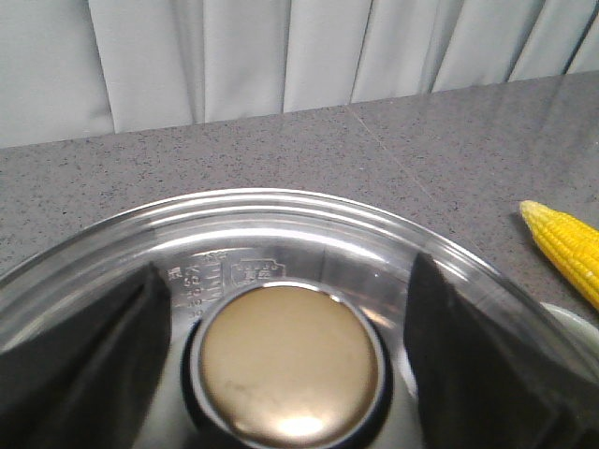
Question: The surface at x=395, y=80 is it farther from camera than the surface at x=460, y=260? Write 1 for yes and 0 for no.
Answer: 1

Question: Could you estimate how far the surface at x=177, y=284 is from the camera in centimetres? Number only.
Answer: 20.8

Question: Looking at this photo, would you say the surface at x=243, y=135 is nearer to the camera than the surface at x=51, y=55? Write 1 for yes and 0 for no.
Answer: 0

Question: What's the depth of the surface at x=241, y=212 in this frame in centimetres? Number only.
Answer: 22.2

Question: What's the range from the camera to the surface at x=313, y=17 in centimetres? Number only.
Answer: 48.7

